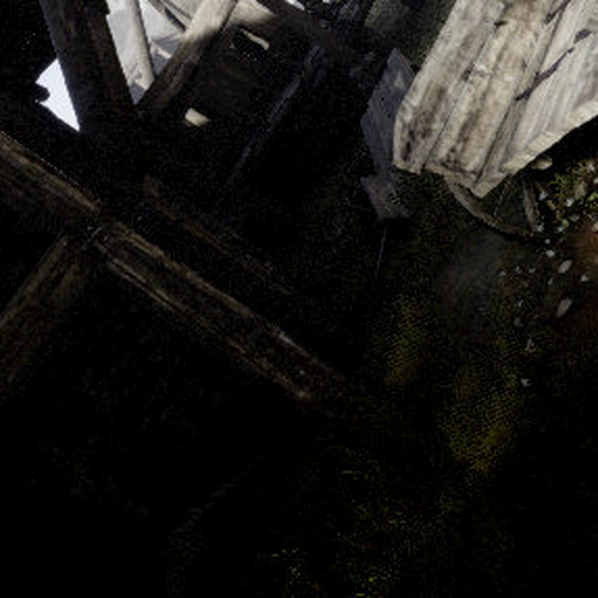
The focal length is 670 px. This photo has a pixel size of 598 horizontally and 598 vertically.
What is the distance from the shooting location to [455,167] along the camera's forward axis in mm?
4186

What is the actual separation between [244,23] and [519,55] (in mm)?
13760

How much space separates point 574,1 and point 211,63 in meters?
13.9

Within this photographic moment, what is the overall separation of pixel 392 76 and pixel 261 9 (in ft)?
28.5

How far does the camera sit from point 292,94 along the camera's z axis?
14.5 metres

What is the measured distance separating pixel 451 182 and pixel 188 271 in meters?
2.00

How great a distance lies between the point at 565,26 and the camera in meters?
4.28

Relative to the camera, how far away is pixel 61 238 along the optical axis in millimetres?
4752

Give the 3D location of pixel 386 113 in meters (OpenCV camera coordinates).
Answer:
(1.27, -2.75, 9.82)

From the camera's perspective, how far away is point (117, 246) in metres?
4.83

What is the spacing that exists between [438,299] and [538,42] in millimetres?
2178

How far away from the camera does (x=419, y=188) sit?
817cm

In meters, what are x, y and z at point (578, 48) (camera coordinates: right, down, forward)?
(1.53, -1.40, 3.76)

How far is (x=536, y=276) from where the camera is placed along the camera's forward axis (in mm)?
4639

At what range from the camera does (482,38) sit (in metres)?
4.57

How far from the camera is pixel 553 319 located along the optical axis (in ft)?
14.2

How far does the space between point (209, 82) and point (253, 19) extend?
2.05 m

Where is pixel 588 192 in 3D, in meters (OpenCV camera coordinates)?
(1.80, -0.70, 4.47)
